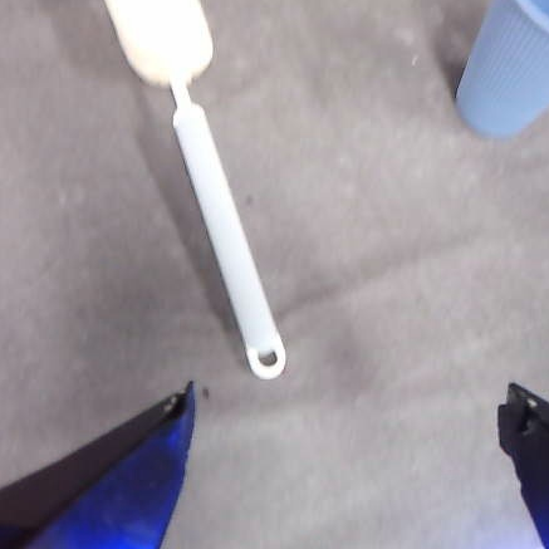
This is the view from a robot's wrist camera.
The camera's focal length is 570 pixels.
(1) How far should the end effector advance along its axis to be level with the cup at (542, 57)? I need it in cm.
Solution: 24.3
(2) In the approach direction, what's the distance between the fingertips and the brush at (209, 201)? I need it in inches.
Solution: 8.1
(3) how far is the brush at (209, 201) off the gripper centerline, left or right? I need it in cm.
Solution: left 8.0
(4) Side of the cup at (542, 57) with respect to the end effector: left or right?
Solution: right
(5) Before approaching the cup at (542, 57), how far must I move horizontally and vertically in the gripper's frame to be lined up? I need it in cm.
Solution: right 11.1, then up 8.2
